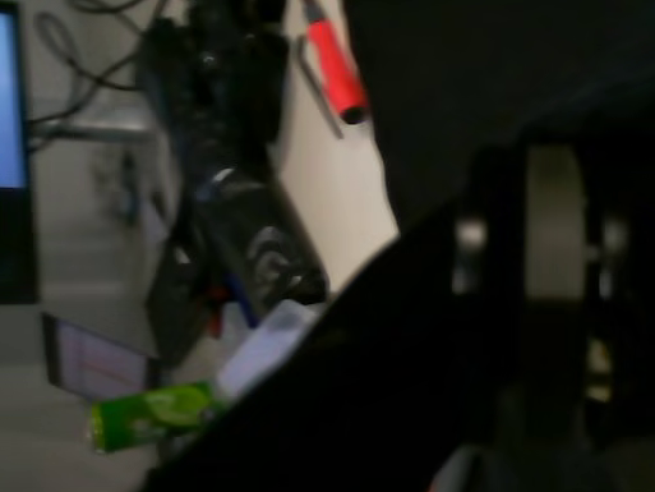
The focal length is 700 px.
Q1. Locate the green can with one point.
A1. (153, 414)

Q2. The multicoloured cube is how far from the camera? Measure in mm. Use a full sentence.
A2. I can't tell, because I don't see any multicoloured cube.

